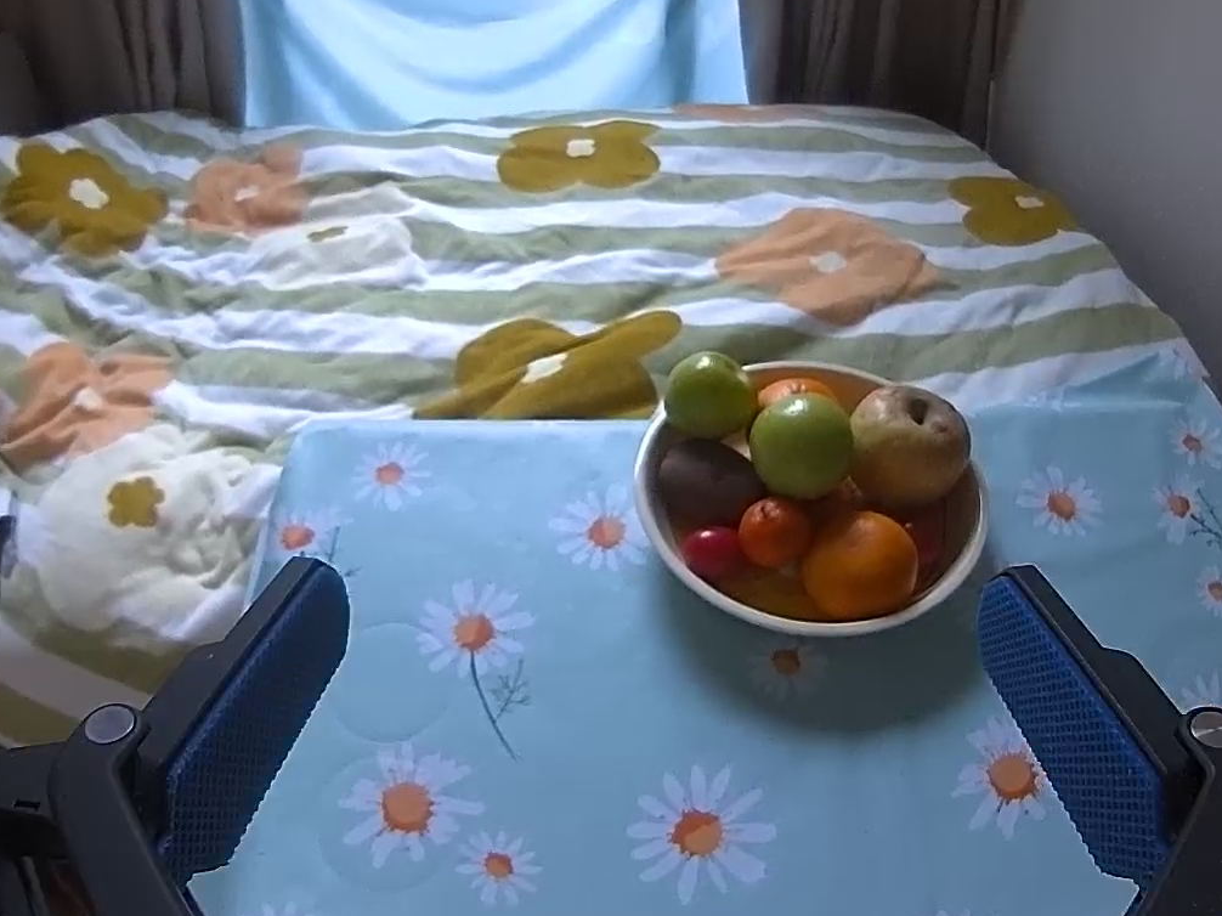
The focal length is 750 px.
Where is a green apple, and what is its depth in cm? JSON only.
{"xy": [803, 439], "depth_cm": 36.7}
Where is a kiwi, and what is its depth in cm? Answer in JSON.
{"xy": [708, 482], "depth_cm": 39.0}
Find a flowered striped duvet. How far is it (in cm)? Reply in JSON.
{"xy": [114, 314], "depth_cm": 83.7}
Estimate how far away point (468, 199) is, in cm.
107.3
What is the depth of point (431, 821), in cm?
27.5
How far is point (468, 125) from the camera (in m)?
1.257
